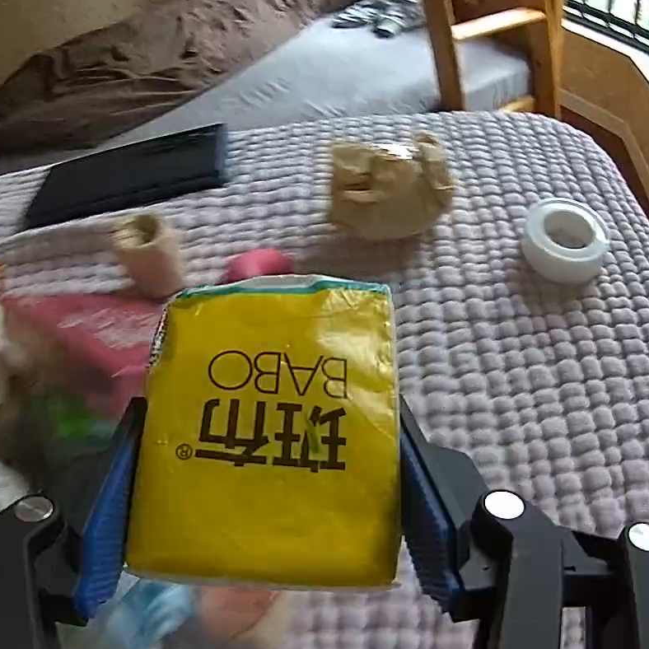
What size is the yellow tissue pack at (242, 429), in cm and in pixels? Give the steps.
Actual span ≈ 5.2 cm
Opposite edges: (144, 425), (398, 437)
Span in pixels = √((398 - 144)² + (437 - 425)²) = 254 px
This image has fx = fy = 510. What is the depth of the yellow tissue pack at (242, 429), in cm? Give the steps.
Distance = focal length × actual span / span in pixels = 510 × 5.2 / 254 = 10.4 cm
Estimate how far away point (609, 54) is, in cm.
138.1
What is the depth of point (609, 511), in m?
0.149
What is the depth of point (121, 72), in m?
1.480
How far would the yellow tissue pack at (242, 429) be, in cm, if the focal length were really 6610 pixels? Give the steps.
Distance = focal length × actual span / span in pixels = 6610 × 5.2 / 254 = 135.3 cm
